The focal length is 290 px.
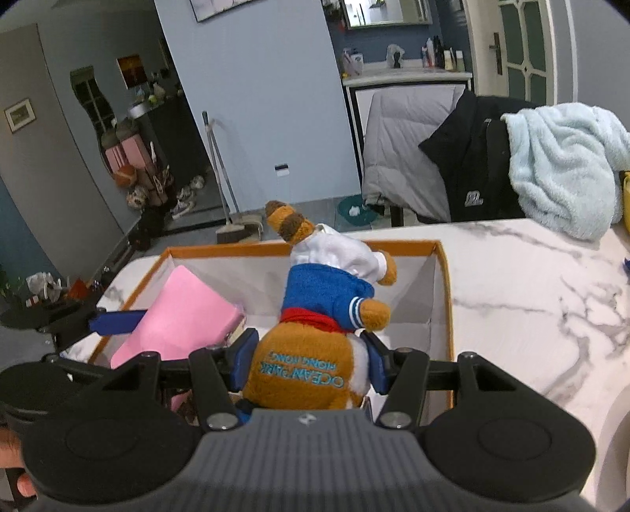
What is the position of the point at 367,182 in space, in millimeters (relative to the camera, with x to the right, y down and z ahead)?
(159, -229, 785)

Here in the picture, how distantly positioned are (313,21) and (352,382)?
1675 mm

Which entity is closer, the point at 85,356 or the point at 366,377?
the point at 366,377

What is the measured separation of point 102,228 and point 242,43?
185.2 centimetres

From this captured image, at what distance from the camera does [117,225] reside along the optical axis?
2.222 meters

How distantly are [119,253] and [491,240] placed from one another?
2570mm

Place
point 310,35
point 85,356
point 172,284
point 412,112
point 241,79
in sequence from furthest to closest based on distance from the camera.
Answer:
point 241,79
point 310,35
point 412,112
point 85,356
point 172,284

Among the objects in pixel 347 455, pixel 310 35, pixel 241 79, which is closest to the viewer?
pixel 347 455

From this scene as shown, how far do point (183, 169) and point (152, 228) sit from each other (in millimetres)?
841

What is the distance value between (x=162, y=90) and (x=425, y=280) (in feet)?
11.482

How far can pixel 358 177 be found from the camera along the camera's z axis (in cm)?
177.7

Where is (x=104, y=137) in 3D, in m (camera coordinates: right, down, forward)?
(-1.941, -1.211, 2.101)

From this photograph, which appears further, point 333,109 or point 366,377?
point 333,109

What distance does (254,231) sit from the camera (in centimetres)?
185.5

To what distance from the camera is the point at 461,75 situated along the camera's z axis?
50.20 inches

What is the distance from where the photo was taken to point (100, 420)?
0.046 m

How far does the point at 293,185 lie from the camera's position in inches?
72.72

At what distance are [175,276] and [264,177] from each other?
1.724m

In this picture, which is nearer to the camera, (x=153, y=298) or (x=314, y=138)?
(x=153, y=298)

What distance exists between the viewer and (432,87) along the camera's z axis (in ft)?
2.025

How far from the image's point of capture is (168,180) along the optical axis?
8.279 feet

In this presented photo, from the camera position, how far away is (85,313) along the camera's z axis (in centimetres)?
16.3

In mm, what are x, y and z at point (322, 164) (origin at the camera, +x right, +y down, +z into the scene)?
(75, -616, 1736)
